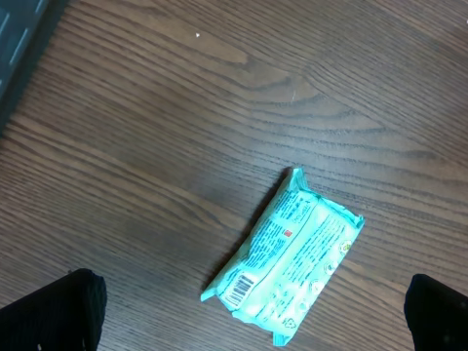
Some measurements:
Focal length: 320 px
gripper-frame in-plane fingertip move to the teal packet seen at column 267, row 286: right by 1.2 cm, down by 11.3 cm
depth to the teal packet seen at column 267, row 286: 24.6 cm
